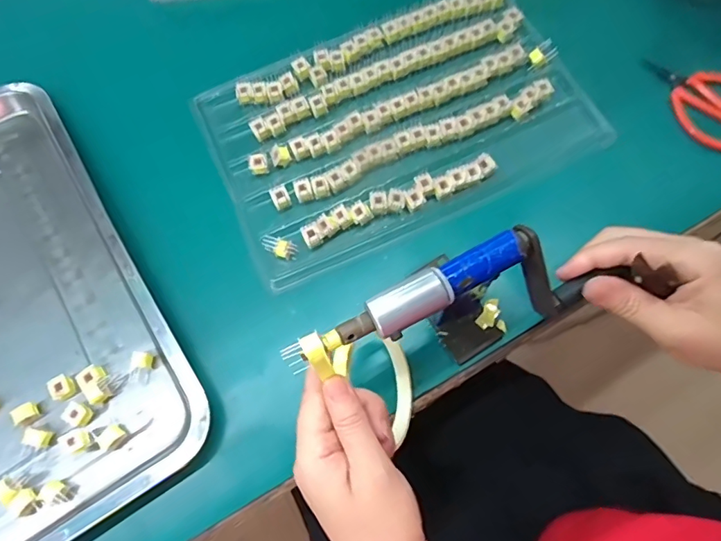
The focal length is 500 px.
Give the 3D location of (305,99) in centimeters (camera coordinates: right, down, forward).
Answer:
(-5.0, -15.4, 44.4)

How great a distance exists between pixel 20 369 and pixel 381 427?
30.0 cm

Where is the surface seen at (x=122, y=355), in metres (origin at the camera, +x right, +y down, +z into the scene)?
(-0.189, 0.067, 0.391)

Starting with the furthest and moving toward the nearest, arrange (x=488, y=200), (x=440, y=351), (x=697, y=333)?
(x=488, y=200) > (x=440, y=351) > (x=697, y=333)

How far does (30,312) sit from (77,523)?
17.1cm

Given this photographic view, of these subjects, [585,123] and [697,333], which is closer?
[697,333]

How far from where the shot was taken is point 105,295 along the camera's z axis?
40.4 centimetres

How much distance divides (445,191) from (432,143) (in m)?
0.048

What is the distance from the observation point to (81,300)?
404 mm

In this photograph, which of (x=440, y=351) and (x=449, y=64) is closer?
(x=440, y=351)

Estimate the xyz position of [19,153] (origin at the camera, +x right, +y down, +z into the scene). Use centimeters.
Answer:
(-31.4, -10.8, 44.8)

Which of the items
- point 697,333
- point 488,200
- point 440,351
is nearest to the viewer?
point 697,333

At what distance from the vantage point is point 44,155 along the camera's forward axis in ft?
1.469

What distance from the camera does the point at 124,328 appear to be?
0.397 metres

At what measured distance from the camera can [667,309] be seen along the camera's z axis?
0.994ft

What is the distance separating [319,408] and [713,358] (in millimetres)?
230

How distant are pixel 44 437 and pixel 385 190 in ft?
1.055

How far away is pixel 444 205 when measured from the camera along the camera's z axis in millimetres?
428

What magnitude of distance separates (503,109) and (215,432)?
0.360 meters

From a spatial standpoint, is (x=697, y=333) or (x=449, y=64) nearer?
(x=697, y=333)

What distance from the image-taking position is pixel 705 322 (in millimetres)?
293

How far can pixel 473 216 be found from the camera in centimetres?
43.9

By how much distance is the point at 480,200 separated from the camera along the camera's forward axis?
434 mm
